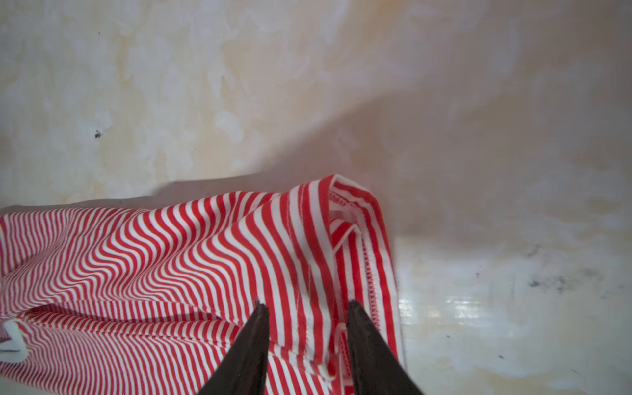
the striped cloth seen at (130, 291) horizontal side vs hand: left
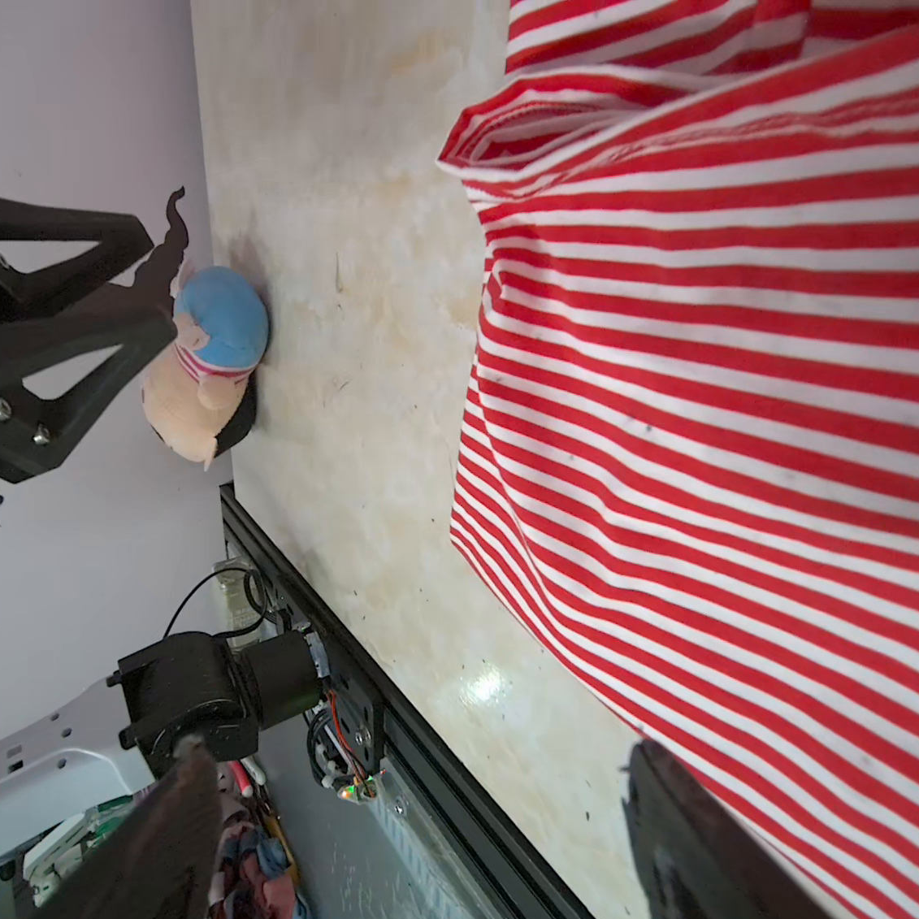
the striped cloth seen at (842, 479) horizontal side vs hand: right
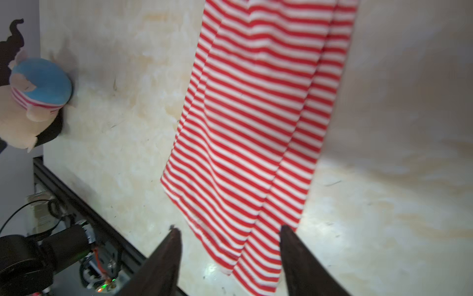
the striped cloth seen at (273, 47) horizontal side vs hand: right
